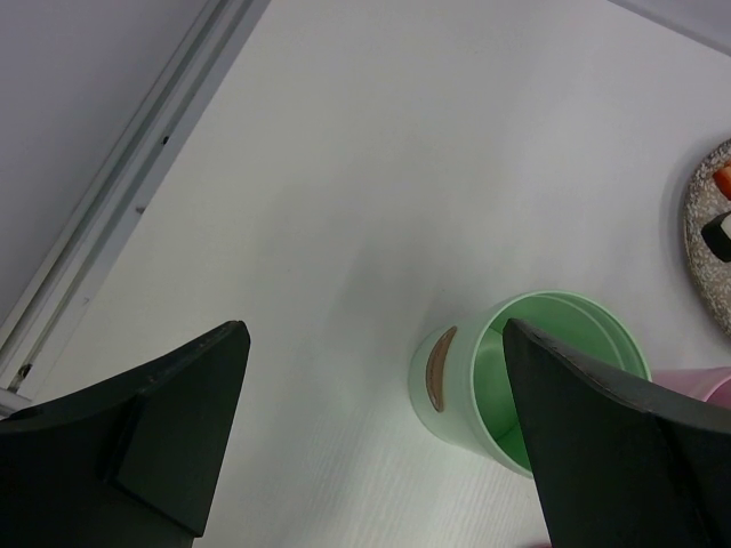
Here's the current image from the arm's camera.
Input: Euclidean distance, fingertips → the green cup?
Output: Around 123 mm to the green cup.
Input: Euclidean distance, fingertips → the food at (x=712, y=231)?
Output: Around 445 mm to the food at (x=712, y=231).
